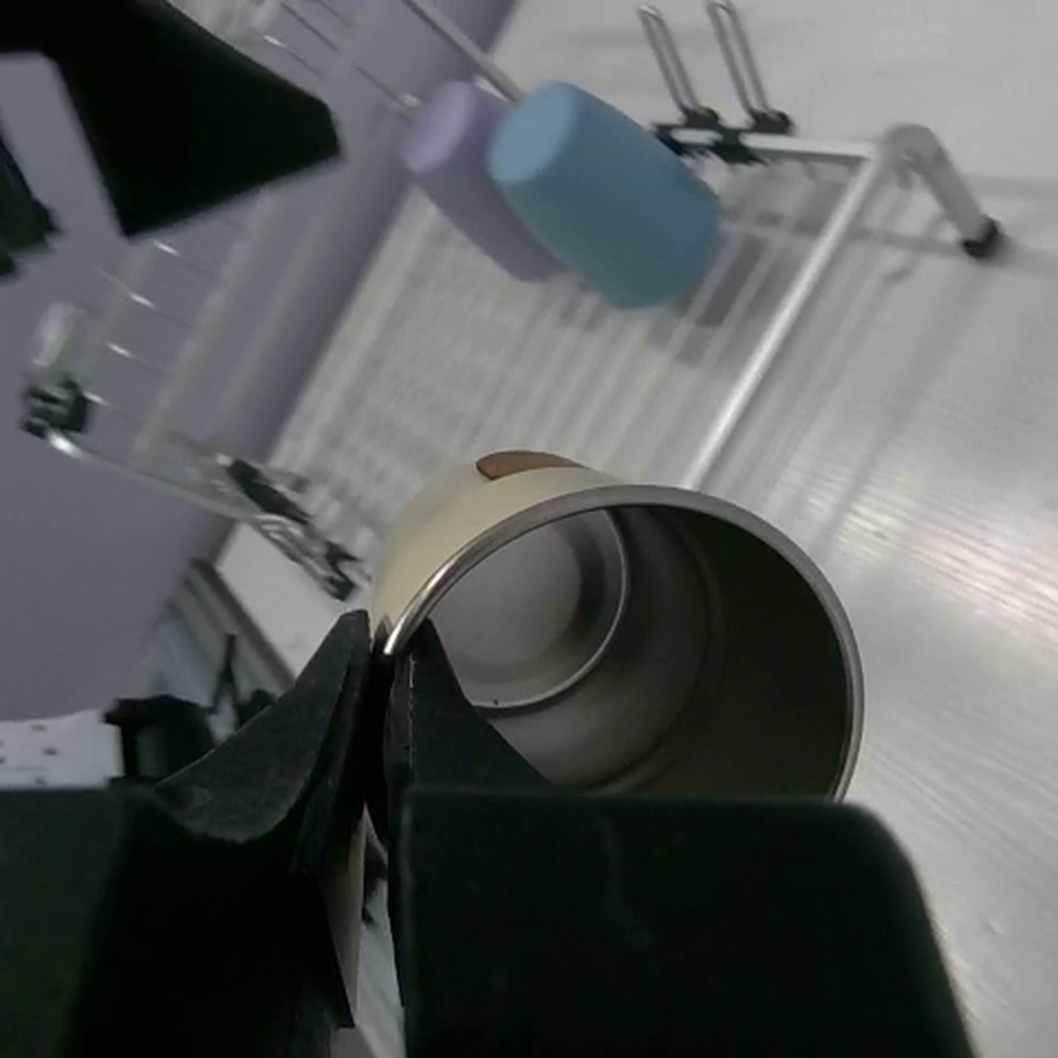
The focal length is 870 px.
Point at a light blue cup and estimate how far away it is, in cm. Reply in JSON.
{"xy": [594, 186], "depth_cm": 39.3}
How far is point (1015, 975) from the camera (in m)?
0.302
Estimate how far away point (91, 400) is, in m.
0.476
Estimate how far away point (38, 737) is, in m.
0.482
